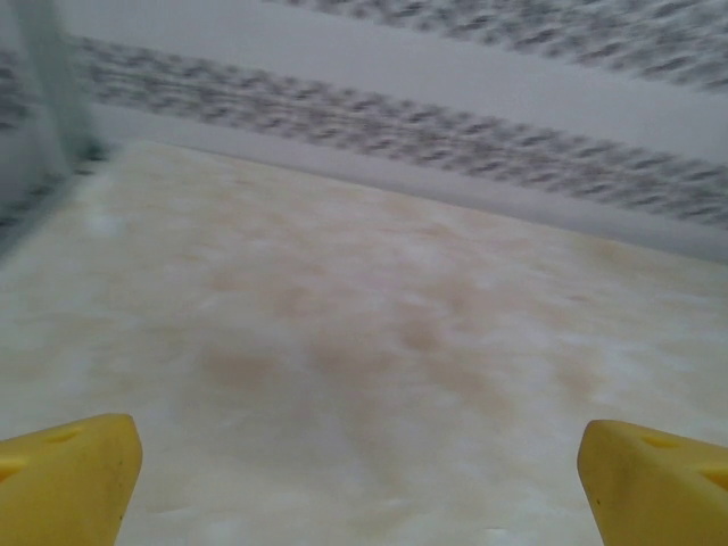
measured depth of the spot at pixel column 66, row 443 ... 7.6 cm.
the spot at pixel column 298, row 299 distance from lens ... 38.3 cm.
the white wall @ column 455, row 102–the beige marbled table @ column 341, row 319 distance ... 24.6 cm.
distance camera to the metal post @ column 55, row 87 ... 46.2 cm.
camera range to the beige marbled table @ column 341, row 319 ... 37.5 cm.
